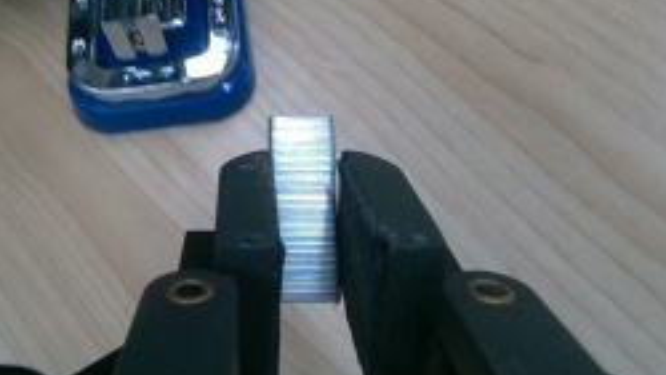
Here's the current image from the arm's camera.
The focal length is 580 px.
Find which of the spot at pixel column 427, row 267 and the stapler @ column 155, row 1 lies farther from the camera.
The stapler @ column 155, row 1.
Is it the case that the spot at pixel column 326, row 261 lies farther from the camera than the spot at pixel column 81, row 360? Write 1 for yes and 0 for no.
0
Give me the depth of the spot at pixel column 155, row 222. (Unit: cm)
Approximately 16.2 centimetres.
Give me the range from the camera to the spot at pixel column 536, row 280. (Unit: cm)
Approximately 16.0 centimetres.
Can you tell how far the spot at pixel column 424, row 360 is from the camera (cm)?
Approximately 7.6 centimetres.
